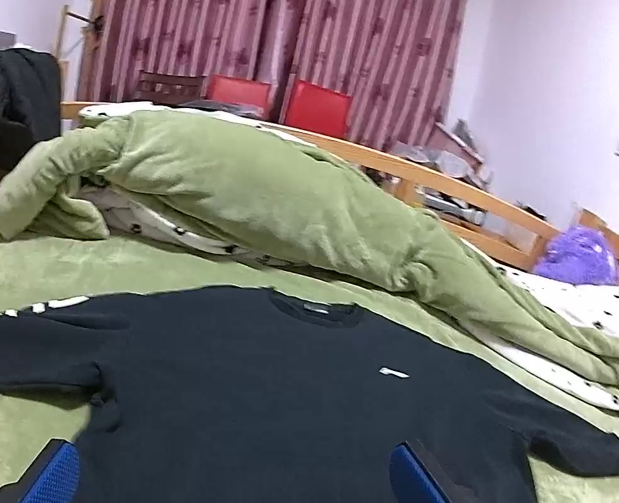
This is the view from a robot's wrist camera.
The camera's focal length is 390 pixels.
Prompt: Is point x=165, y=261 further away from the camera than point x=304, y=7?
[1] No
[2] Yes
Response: [1] No

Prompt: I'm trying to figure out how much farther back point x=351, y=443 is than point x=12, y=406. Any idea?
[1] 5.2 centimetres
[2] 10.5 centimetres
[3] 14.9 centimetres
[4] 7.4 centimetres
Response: [2] 10.5 centimetres

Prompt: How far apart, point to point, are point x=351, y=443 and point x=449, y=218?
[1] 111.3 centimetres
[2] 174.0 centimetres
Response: [2] 174.0 centimetres

